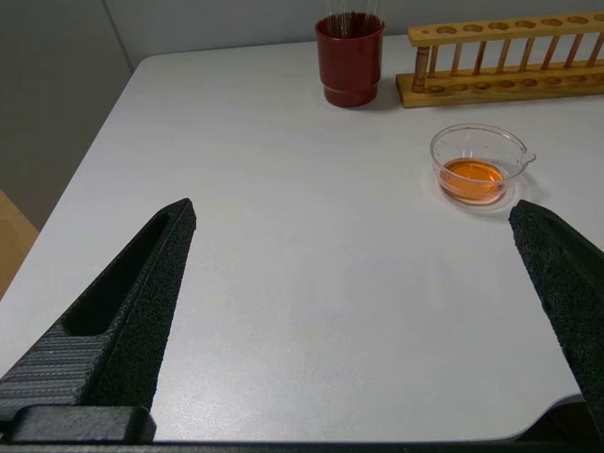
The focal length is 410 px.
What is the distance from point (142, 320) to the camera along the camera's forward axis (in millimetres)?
88

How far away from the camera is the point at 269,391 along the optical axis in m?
0.280

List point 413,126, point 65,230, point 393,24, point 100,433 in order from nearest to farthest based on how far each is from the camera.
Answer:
1. point 100,433
2. point 65,230
3. point 413,126
4. point 393,24

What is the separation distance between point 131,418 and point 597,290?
0.296ft

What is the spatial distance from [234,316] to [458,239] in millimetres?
202

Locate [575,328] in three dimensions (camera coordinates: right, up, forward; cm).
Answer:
(6.1, -2.3, 8.8)

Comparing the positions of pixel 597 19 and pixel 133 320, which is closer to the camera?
pixel 133 320

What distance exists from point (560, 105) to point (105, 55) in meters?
0.694

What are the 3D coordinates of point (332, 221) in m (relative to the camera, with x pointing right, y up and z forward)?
(0.029, 0.005, 0.382)

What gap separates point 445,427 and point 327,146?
304 mm

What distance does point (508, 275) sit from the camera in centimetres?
32.1

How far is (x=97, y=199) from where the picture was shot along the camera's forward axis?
44.1 centimetres

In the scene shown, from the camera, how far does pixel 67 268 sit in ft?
1.246

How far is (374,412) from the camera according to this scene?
0.863 feet

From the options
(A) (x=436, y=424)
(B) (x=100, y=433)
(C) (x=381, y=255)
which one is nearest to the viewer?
(B) (x=100, y=433)

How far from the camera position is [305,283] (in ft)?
1.110

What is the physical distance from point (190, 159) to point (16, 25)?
1.484ft

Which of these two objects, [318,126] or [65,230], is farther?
[318,126]

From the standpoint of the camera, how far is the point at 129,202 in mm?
432

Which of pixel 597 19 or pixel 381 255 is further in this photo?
pixel 597 19

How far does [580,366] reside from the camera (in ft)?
0.284

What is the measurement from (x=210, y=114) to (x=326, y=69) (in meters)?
0.158

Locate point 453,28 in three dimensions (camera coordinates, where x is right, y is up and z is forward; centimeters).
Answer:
(16.9, 22.0, 44.3)
